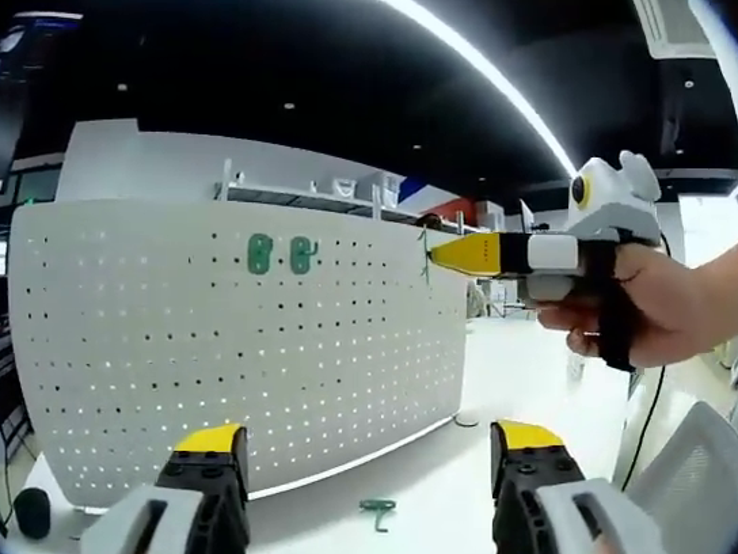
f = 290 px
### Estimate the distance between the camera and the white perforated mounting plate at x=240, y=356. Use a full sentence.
The distance between the camera and the white perforated mounting plate at x=240, y=356 comes out to 0.29 m.

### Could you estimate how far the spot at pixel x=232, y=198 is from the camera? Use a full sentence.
The spot at pixel x=232, y=198 has a depth from the camera of 2.21 m.

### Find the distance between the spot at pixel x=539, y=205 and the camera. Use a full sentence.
From where the picture was taken, the spot at pixel x=539, y=205 is about 4.86 m away.

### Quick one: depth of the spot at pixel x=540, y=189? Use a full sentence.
From where the picture was taken, the spot at pixel x=540, y=189 is about 4.42 m away.

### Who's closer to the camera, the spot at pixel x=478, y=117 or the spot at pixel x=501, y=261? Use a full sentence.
For the spot at pixel x=478, y=117 versus the spot at pixel x=501, y=261, closer to the camera is the spot at pixel x=501, y=261.

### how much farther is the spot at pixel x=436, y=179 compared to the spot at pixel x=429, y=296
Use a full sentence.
How much farther the spot at pixel x=436, y=179 is than the spot at pixel x=429, y=296 from the camera: 3.68 m.

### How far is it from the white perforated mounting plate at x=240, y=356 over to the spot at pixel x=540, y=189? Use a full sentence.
The 3D distance between the white perforated mounting plate at x=240, y=356 and the spot at pixel x=540, y=189 comes to 5.55 m.

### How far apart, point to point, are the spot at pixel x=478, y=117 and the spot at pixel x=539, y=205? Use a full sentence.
From the spot at pixel x=478, y=117 to the spot at pixel x=539, y=205 it is 3.12 m.

